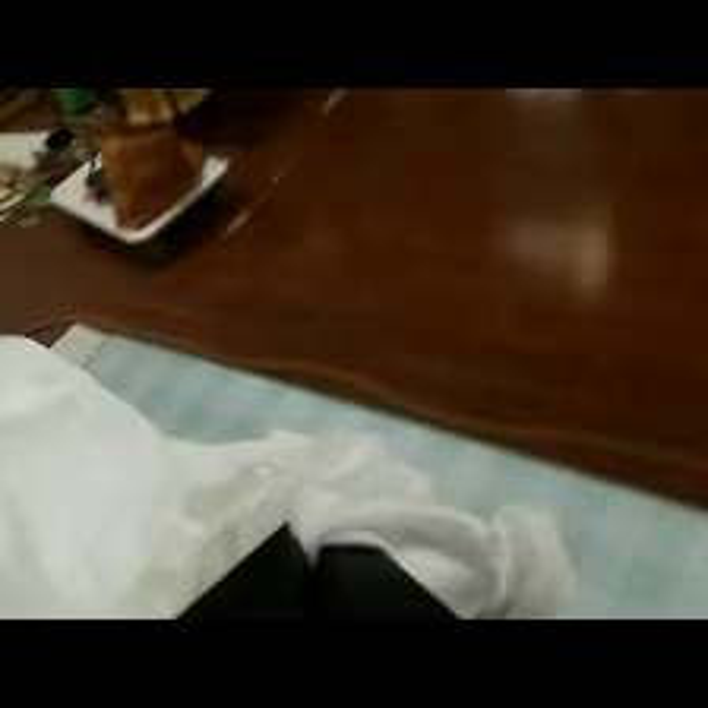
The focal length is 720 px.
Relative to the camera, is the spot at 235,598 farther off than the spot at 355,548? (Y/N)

N.

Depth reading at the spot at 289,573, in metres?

0.152 m.

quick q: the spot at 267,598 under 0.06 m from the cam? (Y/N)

N.

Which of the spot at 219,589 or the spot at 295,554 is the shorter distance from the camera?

The spot at 219,589.

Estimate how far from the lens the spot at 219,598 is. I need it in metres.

0.137 m.

